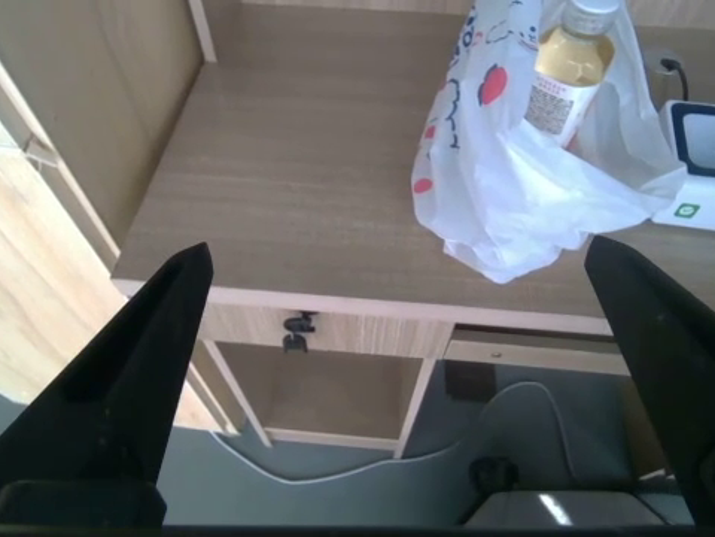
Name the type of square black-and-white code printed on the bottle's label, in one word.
QR
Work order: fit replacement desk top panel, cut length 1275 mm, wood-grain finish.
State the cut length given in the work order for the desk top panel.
1275 mm
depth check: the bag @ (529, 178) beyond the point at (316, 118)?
no
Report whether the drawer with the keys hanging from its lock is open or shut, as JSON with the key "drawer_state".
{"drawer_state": "shut"}
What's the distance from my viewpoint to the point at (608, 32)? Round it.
The camera is separated from the point at (608, 32) by 42cm.
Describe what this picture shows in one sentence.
Between two black gripper fingers is a wooden desk holding a white plastic bag with a bottle of yellowish liquid in it and a white device at the right, with a cable running across the grey floor below.
